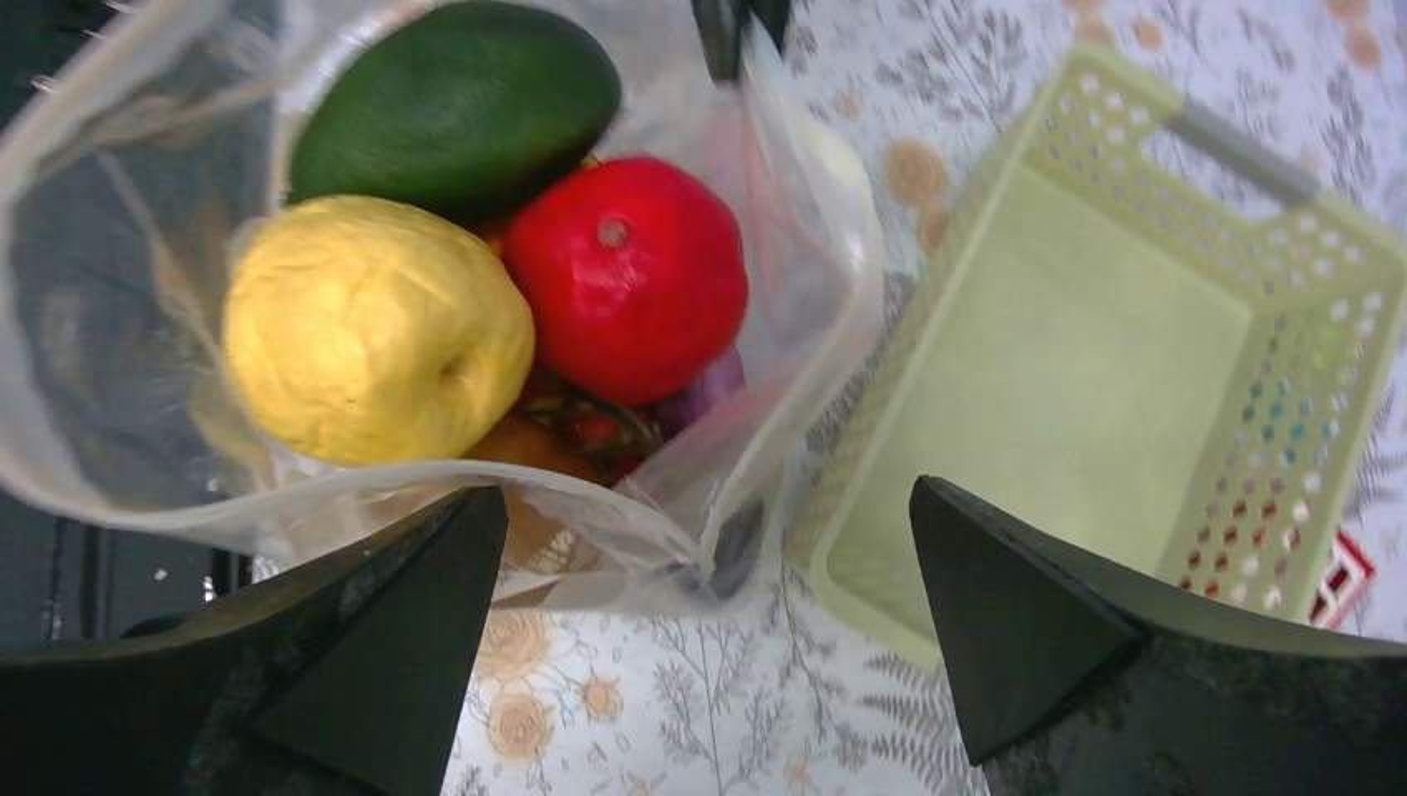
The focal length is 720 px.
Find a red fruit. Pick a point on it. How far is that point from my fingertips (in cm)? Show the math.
Where the fingertips would meet: pixel (706, 494), depth ≈ 14.9 cm
Red fruit: pixel (623, 244), depth ≈ 19.0 cm
Forward = object depth - fingertip depth = 19.0 - 14.9 = 4.1 cm
Right of the fingertips ≈ -2.2 cm
Down from the fingertips ≈ -6.1 cm
Distance = sqrt(forward^2 + right^2 + down^2) = sqrt(4.1^2 + (-2.2)^2 + (-6.1)^2) = 7.7 cm
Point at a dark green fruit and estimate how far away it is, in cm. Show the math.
Location: (462, 116)
Edge pixels: (327, 95), (607, 125)
Size in pixels = sqrt((607 - 327)^2 + (125 - 95)^2) = 282 px
Actual size ≈ 7.4 cm
Depth = focal length * actual size / size in pixels = 720 * 7.4 / 282 = 18.9 cm
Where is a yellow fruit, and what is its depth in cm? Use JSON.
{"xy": [379, 315], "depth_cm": 15.7}
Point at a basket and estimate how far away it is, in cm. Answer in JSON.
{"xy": [1130, 373], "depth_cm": 40.5}
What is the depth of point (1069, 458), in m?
0.39
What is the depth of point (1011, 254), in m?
0.40
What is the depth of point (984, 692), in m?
0.11
